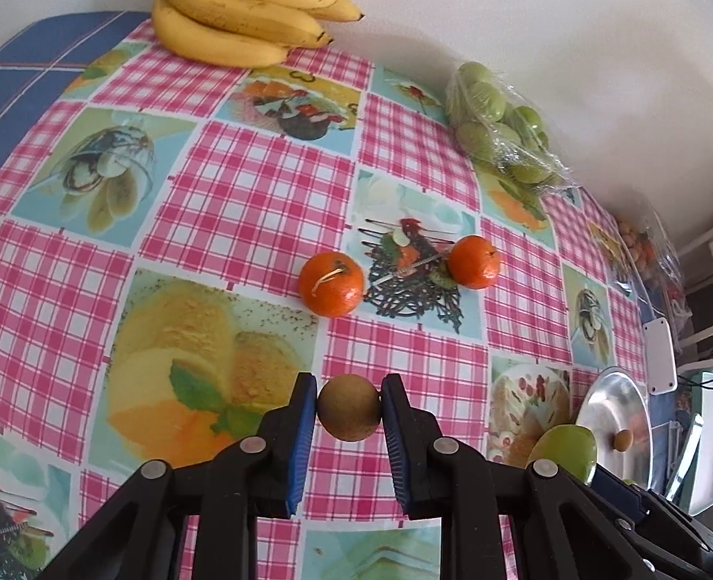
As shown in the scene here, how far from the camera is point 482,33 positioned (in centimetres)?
29.2

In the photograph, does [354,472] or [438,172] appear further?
[438,172]

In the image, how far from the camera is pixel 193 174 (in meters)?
0.197

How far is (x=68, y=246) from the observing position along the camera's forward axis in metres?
0.145

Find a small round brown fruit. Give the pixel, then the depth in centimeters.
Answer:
(348, 415), 11.3 centimeters

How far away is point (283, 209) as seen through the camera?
213mm

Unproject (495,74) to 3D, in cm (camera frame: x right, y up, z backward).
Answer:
(18.4, 28.2, -33.9)

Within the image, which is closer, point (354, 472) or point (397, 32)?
point (354, 472)

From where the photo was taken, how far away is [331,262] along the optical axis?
17.7 cm

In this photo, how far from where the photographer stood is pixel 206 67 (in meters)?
0.245

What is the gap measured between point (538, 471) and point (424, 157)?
28.2 centimetres

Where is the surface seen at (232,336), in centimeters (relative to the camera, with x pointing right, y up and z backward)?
(-6.8, -2.5, -17.1)

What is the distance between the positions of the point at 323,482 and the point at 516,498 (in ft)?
0.410

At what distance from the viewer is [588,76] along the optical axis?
0.298 m

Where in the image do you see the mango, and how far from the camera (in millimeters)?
(564, 452), 114 millimeters

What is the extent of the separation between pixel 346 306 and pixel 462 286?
0.375 ft

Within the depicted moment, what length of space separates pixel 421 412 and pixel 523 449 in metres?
0.186

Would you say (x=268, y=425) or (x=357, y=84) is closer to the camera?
(x=268, y=425)

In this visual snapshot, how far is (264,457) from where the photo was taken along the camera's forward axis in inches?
2.82
